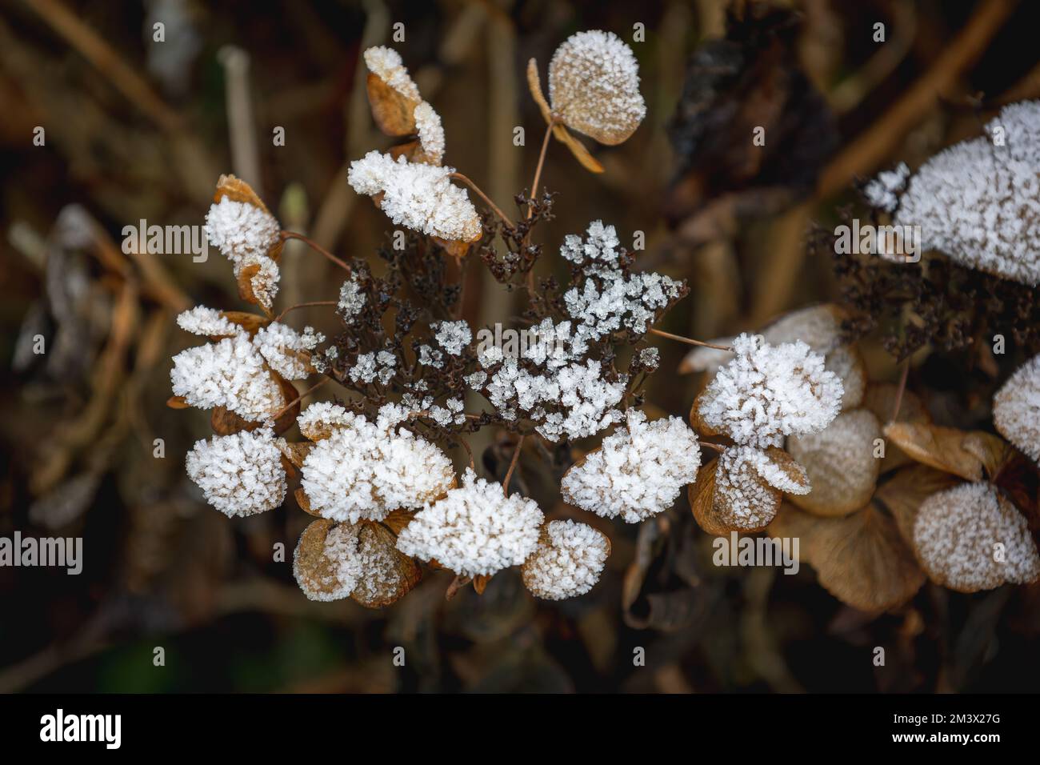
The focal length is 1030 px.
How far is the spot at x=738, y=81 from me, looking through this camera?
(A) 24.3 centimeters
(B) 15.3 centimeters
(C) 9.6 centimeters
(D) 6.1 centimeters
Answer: (B) 15.3 centimeters
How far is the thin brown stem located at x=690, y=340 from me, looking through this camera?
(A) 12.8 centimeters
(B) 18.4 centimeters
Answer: (A) 12.8 centimeters
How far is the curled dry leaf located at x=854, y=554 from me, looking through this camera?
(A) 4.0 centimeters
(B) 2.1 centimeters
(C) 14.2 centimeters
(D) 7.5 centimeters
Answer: (C) 14.2 centimeters
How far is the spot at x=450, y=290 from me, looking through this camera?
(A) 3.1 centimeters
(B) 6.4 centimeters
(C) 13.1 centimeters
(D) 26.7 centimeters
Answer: (C) 13.1 centimeters
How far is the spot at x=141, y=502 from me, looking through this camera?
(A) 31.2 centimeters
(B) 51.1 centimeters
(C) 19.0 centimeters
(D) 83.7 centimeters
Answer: (C) 19.0 centimeters
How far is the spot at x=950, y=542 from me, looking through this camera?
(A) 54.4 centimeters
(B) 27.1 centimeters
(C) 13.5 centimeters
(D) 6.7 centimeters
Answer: (C) 13.5 centimeters
